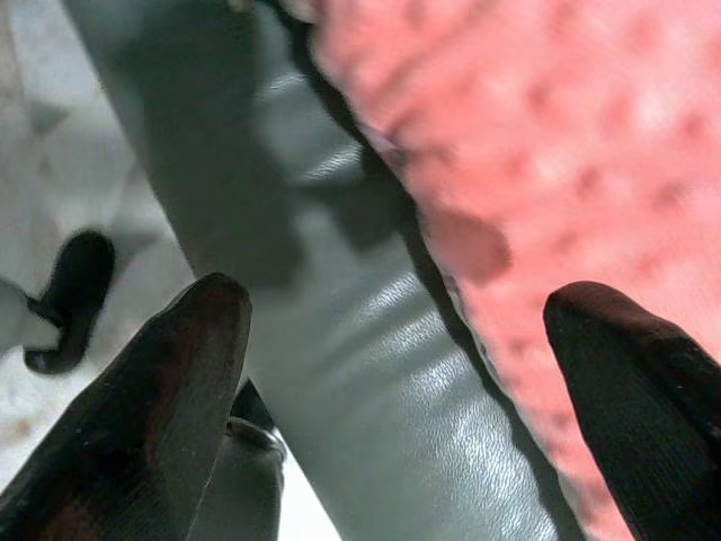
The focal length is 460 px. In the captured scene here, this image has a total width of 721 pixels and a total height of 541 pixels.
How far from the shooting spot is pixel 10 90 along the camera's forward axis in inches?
25.43

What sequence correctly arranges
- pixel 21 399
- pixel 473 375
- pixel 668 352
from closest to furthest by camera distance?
pixel 668 352 < pixel 473 375 < pixel 21 399

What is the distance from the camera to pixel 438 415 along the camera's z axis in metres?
0.203

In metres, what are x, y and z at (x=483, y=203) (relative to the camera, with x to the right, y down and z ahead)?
(0.035, -0.018, 0.133)

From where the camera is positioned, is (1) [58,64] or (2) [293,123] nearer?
(2) [293,123]

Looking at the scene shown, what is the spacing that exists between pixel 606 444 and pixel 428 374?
12.3 cm

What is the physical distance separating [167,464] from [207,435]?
0.016 metres

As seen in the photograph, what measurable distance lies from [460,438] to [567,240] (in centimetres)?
11.2

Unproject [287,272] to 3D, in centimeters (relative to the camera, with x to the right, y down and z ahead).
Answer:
(-3.5, 0.2, 21.0)

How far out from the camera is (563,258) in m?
0.130

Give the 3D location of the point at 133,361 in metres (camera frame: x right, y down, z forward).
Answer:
(-0.034, 0.014, 0.068)

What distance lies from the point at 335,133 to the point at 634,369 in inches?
6.37

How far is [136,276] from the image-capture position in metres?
0.642

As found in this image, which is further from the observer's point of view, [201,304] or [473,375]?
[473,375]

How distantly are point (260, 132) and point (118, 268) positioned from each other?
1.741ft

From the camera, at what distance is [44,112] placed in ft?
2.123

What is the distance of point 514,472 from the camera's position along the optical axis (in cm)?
19.9

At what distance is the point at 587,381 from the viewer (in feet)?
0.287

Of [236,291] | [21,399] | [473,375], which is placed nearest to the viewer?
[236,291]

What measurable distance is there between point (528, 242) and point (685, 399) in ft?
0.239

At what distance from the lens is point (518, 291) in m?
0.139

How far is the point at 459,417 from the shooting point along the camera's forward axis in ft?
0.661

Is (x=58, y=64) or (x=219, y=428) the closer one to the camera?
(x=219, y=428)
